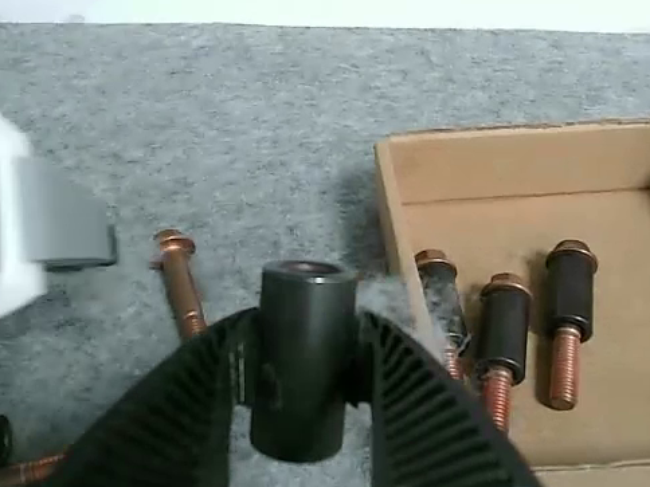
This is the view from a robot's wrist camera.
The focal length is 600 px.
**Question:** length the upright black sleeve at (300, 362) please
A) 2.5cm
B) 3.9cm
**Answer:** B

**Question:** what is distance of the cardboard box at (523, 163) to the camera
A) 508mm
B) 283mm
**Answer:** B

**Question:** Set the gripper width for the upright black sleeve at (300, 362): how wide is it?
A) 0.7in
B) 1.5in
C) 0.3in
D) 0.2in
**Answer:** A

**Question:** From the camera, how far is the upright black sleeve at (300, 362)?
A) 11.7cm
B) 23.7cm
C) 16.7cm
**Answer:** A

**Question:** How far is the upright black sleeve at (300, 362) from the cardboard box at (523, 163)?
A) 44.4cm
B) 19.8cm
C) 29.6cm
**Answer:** B

